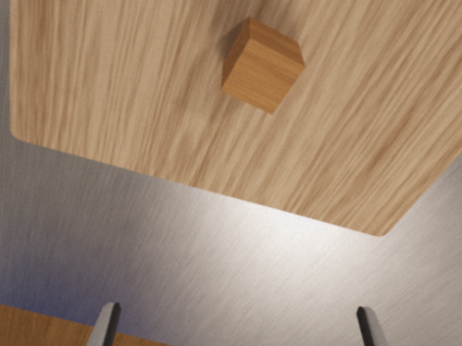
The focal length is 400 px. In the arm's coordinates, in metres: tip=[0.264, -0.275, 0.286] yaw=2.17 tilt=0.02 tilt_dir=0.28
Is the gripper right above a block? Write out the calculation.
Block: pixel (261, 67)
Where the gripper would land: (239, 33)
Offset right in the image ≈ 0.016 m
Offset up in the image ≈ -0.009 m
Image right, in the arm's axes = (cos(yaw), sin(yaw)) = (cos(2.17), sin(2.17)) = (-0.564, 0.826)
Image up, in the arm's axes = (-sin(yaw), cos(yaw)) = (-0.826, -0.564)
Move = offset right * image right + offset up * image up = 0.016 * (-0.564, 0.826) + (-0.009) * (-0.826, -0.564) = (-0.002, 0.018) m
Target = tip + move = (0.264, -0.275) + (-0.002, 0.018) = (0.262, -0.257) m
Distance to move = sqrt((-0.002)^2 + 0.018^2) = 0.018 m
Lined up (within 0.02 m)? 0.018 < 0.02, so yes
